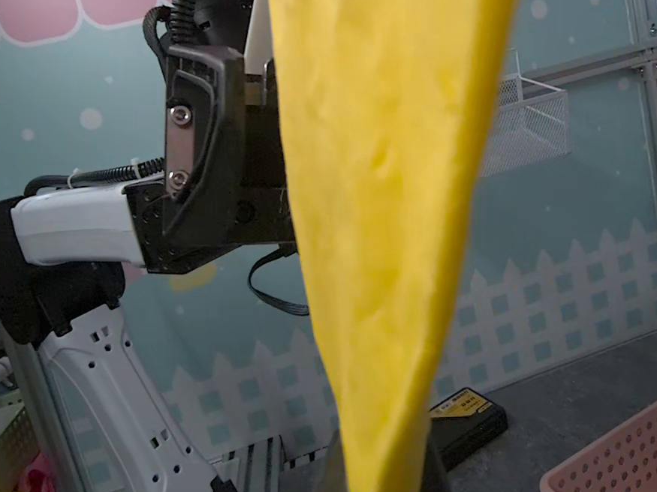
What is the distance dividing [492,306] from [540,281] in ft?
0.30

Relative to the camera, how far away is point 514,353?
0.86 metres

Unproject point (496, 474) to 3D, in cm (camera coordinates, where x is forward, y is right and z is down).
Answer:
(62.9, 20.7, 25.5)

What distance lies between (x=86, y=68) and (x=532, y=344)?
0.80 metres

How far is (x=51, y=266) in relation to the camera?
461mm

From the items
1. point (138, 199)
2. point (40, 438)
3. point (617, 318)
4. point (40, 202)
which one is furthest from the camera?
point (617, 318)

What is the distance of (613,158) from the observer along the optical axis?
79.9 cm

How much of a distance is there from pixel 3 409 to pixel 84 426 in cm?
19.8

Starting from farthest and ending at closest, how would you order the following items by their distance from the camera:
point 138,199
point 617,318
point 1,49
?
point 617,318 > point 1,49 > point 138,199

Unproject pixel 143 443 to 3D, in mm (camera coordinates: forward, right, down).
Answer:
(482, -156, 155)

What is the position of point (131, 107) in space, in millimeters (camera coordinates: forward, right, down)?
(734, -276, -189)

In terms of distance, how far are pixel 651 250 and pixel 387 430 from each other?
0.95m

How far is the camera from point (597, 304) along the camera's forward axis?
85.2 cm

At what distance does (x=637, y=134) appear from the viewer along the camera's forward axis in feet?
2.60

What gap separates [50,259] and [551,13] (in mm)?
744

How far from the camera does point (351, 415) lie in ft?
0.25

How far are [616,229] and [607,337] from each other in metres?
0.18

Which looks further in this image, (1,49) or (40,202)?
(1,49)

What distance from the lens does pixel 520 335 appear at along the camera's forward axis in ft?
2.79

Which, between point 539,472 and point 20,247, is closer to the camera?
point 20,247

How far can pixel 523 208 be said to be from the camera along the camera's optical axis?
806mm

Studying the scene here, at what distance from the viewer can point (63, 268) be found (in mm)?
467

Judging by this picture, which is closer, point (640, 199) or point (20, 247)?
point (20, 247)
